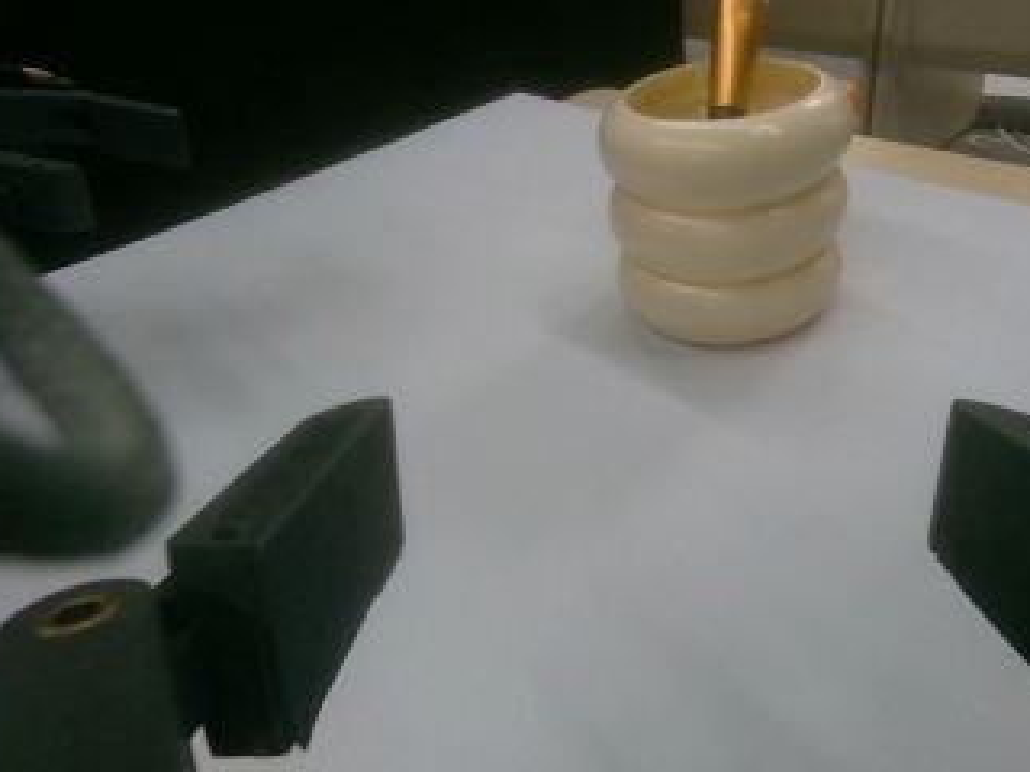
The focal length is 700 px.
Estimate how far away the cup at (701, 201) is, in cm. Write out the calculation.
Real span ≈ 9.6 cm
Edges: (613, 201), (844, 201)
Span in the image = 844 − 613 = 231 px
Depth = focal length × real span ÷ span in the image = 700 × 9.6 ÷ 231 = 29.1 cm
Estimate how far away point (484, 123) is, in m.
0.60
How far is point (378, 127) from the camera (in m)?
0.80
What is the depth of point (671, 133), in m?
0.26
